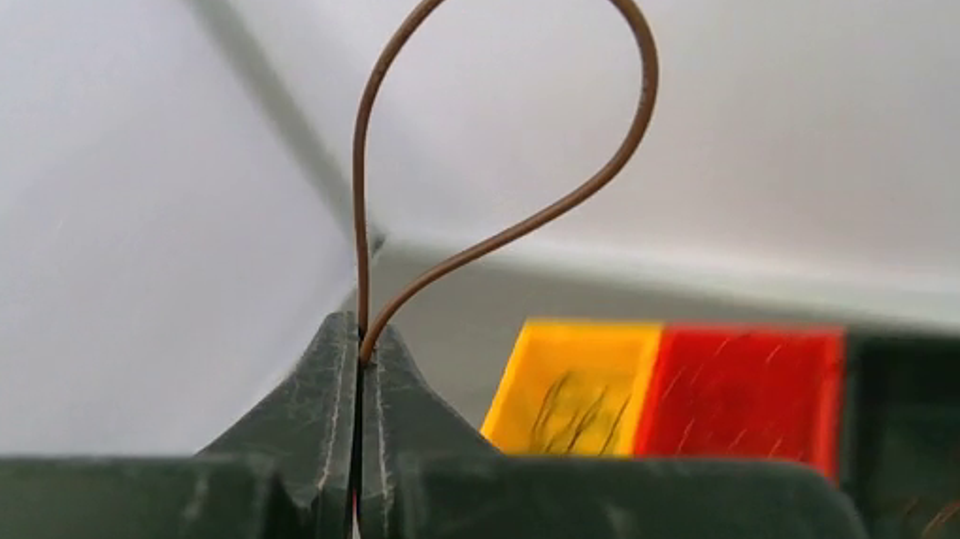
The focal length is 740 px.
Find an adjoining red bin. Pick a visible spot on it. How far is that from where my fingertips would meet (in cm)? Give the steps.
Where the fingertips would meet: at (360, 339), depth ≈ 14.9 cm
Adjoining red bin: at (734, 392), depth ≈ 55.2 cm
Forward = object depth − fingertip depth = 55.2 − 14.9 = 40.3 cm
Right of the fingertips ≈ 27.3 cm
Down from the fingertips ≈ 9.0 cm
Total distance = √(forward² + right² + down²) = √(40.3² + 27.3² + 9.0²) = 49.5 cm
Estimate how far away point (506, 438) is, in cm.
59.3
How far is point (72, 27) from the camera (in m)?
0.735
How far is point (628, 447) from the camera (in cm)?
51.8
